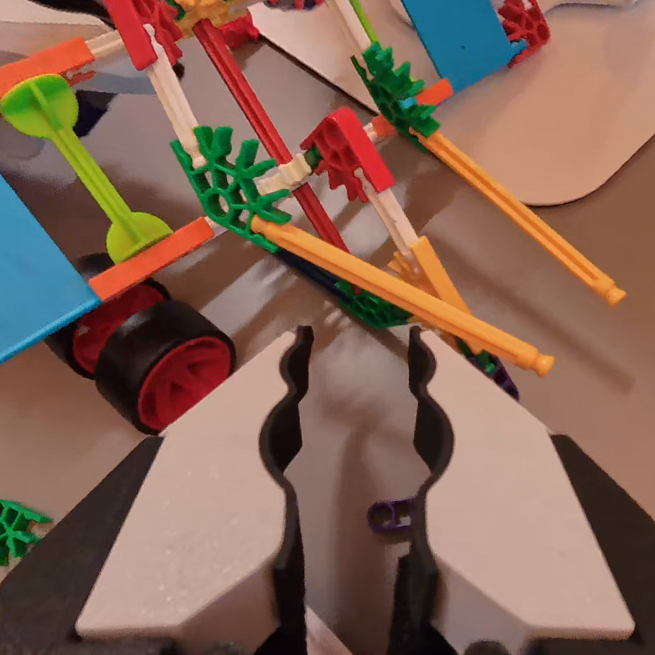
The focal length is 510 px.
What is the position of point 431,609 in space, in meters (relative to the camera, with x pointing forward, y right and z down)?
(0.070, 0.016, 0.042)

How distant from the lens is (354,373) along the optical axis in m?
0.186

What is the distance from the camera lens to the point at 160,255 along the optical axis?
0.154 metres

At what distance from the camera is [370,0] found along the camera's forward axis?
26.1 cm

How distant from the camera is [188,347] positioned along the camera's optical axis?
174mm

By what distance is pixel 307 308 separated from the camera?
202mm

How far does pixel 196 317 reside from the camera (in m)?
0.175

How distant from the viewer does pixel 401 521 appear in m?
0.157

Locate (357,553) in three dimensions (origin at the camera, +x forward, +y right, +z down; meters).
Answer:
(0.159, 0.010, 0.076)

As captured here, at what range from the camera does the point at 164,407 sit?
0.580 ft

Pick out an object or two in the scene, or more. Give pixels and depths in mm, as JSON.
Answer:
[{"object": "toy model", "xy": [212, 50], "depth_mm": 167}, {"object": "red-hubbed wheels", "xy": [160, 372], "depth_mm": 169}]
